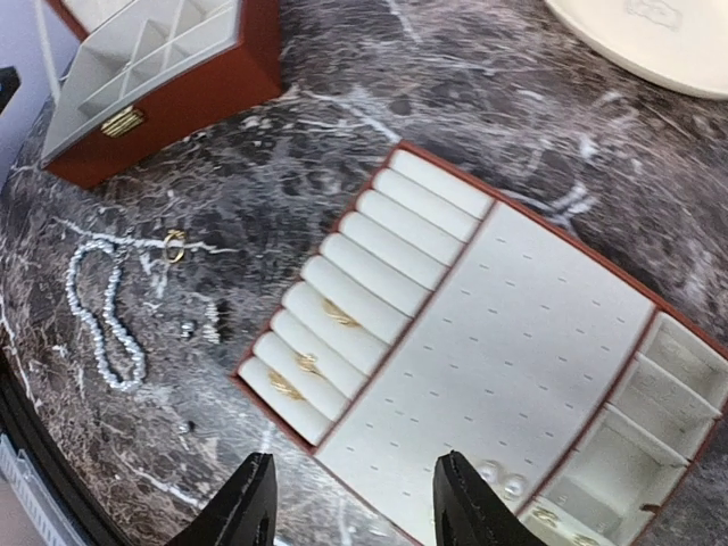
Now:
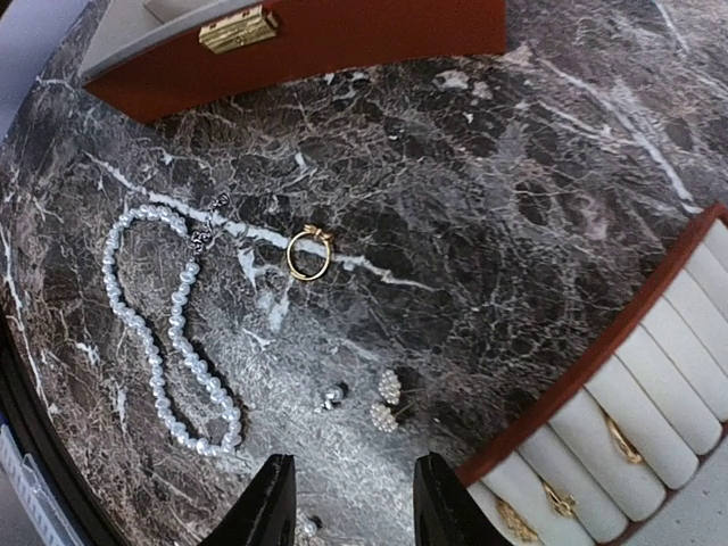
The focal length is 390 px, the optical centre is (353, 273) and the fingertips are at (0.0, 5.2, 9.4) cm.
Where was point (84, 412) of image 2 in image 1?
[58, 395]
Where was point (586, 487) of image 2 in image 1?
[320, 348]
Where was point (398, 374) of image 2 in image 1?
[221, 307]
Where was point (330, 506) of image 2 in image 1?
[195, 409]
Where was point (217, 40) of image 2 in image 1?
[112, 130]
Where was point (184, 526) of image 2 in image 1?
[120, 457]
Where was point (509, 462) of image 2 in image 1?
[267, 337]
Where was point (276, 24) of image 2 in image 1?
[142, 114]
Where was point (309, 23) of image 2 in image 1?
[160, 110]
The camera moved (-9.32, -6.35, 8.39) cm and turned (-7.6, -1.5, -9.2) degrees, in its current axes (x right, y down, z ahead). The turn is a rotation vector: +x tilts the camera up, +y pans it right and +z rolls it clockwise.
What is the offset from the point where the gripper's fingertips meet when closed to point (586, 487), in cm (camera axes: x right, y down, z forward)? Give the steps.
In image 1: (320, 348)
Lens distortion: too large to triangulate
Depth ≈ 10.2 cm
Right of the camera ≈ 7.9 cm
Down from the camera ≈ 7.2 cm
Offset = (right, down, depth) - fingertips = (7.9, 7.2, 10.2) - (0.0, 5.2, 9.4) = (7.9, 2.0, 0.8) cm
Between the fingers? no
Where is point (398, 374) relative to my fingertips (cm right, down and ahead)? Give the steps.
In image 1: (221, 307)
Lens distortion: small
With the camera's turn undone = (221, 307) rotated by (7.6, 1.5, 9.2) degrees = (233, 235)
Disparity in x = 233 - 398 = -165 px
Pixels from centre = 233 - 353 = -120 px
Depth = (focal length * move right - pixels from centre * move ahead) / disparity = (390 * (-9.32) - (-120) * 8.39) / (-165) = (-3634.8 - (-1006.8)) / (-165) = -2628 / (-165) = 15.9 cm
Right of the camera = (x - centre x) * depth / focal length = (398 - 353) * 15.9 / 390 = 1.8 cm
Down from the camera = (y - centre y) * depth / focal length = (374 - 273) * 15.9 / 390 = 4.1 cm
Offset = (right, down, depth) - fingertips = (1.8, 4.1, 15.9) - (0.0, 5.2, 9.4) = (1.8, -1.1, 6.5) cm
Between the fingers? no
